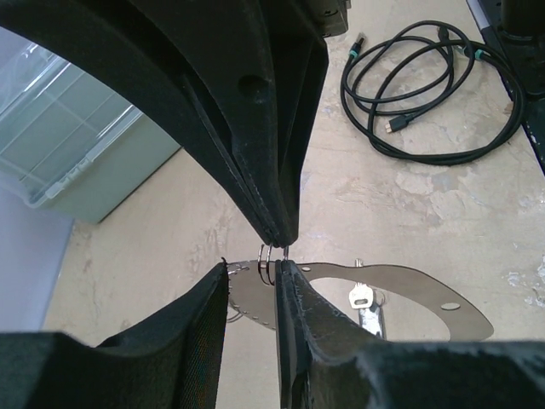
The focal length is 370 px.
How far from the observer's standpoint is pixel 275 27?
112mm

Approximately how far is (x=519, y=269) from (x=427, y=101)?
220mm

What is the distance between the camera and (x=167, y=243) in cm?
53.5

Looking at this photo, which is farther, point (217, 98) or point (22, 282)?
point (22, 282)

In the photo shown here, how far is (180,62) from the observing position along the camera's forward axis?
3.49 inches

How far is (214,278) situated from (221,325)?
0.016 metres

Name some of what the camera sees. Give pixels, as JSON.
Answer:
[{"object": "keyring", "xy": [362, 296]}]

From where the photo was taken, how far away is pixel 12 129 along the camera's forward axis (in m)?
0.483

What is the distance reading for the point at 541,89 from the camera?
1.209 feet

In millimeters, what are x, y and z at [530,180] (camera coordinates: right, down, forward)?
(247, -23, 344)

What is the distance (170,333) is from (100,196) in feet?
1.888

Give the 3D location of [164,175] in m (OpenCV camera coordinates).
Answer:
(-0.179, -0.049, 0.611)

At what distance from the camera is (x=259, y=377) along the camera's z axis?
0.379m

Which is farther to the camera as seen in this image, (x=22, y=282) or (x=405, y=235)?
(x=22, y=282)

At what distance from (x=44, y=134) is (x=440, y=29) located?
0.545 m

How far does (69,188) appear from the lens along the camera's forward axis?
0.545 metres

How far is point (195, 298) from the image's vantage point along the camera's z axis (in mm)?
103

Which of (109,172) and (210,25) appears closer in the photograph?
(210,25)
